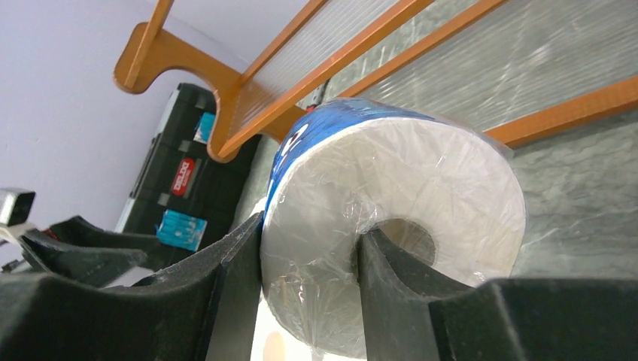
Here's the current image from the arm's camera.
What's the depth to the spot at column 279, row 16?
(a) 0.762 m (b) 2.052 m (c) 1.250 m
(a)
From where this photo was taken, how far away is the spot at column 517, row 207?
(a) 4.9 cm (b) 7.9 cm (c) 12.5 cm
(c)
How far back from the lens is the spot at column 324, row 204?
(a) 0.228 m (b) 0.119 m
(b)
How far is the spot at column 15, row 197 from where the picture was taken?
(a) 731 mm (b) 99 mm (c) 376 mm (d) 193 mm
(c)
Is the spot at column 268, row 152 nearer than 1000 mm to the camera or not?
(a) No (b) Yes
(b)
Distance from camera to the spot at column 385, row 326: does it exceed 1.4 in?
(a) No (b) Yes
(b)
